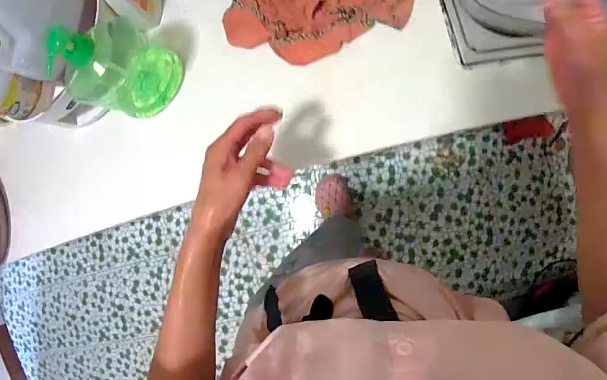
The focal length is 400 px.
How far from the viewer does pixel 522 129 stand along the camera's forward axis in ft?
4.247

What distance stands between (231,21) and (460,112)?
38.9cm

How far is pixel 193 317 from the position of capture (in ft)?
1.223

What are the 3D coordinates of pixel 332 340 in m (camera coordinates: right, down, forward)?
(0.020, 0.114, 0.292)

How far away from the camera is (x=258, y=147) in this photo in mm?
393

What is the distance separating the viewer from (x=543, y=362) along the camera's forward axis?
0.239m

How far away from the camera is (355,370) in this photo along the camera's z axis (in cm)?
25.9

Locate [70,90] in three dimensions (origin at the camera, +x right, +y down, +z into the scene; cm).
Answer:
(-35.1, -14.6, 51.0)

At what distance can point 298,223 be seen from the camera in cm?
143.8

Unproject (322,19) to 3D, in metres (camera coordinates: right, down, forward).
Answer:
(0.021, -0.258, 0.573)

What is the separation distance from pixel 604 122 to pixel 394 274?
269 millimetres

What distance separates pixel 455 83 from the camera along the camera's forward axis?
57.7 centimetres

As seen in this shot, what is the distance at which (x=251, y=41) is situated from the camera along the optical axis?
1.934 feet

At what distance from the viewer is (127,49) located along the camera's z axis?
1.707 feet
